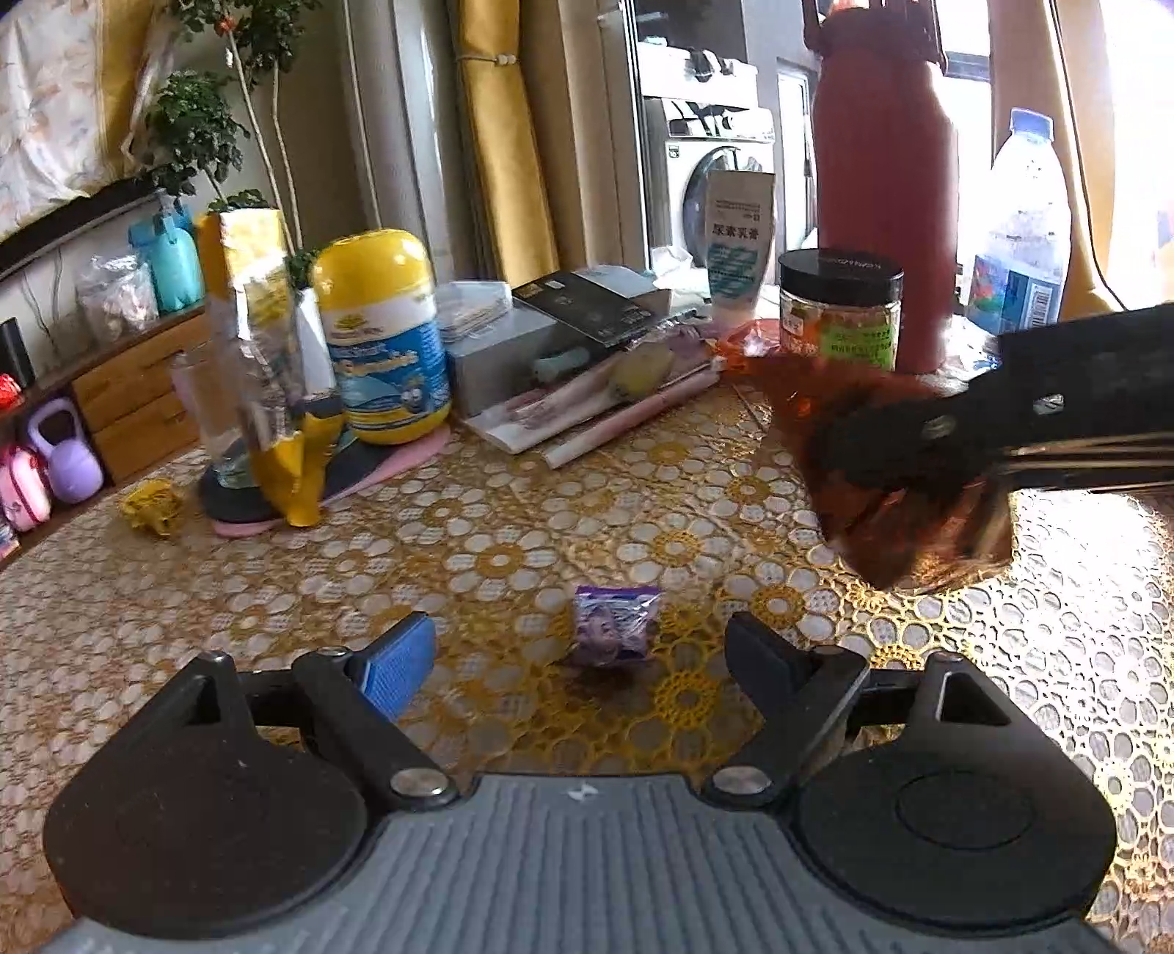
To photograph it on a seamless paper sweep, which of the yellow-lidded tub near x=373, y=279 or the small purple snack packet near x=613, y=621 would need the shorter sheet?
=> The small purple snack packet
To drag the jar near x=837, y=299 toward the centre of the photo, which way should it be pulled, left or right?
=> Left
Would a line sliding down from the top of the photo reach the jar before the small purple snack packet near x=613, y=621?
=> Yes
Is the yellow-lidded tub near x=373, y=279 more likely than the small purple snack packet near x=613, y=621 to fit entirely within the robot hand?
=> No
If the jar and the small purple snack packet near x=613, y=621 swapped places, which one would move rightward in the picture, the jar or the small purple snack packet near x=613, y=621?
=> The small purple snack packet
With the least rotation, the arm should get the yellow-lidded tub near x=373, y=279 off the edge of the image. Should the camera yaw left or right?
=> Right
